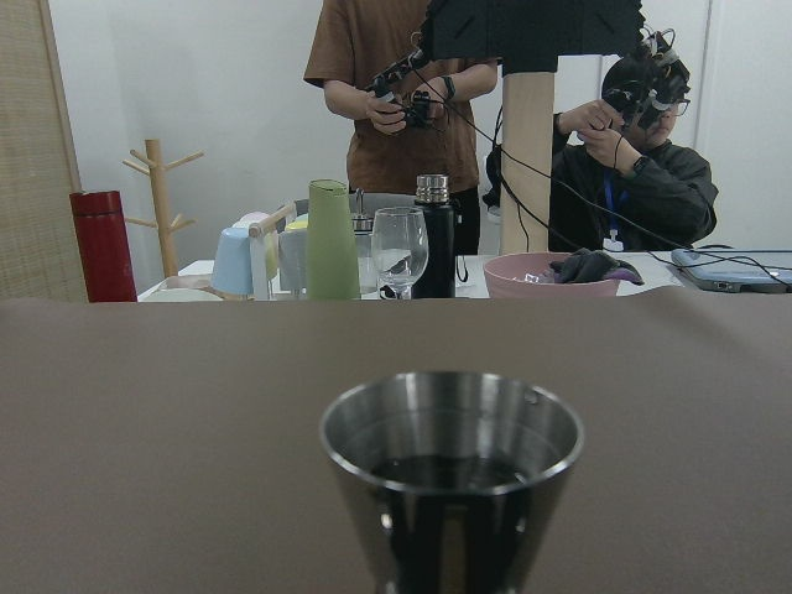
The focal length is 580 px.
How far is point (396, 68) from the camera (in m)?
1.288
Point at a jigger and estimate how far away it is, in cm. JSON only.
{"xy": [452, 463], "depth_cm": 21.2}
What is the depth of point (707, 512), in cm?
30.3
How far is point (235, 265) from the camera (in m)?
0.809
